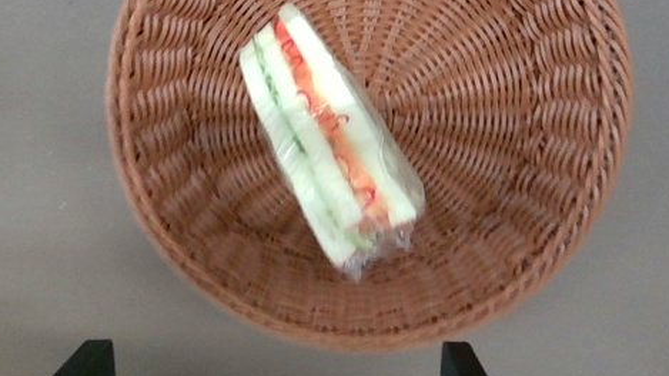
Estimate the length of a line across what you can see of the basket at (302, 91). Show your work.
Physical size ≈ 28.9 cm
Endpoints: (107, 91), (629, 91)
Apparent size = 629 − 107 = 522 px
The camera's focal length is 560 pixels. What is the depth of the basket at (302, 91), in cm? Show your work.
Depth = focal length × physical size / apparent size = 560 × 28.9 / 522 = 31.0 cm
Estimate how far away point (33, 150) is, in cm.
38.2
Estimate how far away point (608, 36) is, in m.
0.293
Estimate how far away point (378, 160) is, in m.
0.260
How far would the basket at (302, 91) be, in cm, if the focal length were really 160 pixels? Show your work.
Depth = focal length × physical size / apparent size = 160 × 28.9 / 522 = 8.9 cm
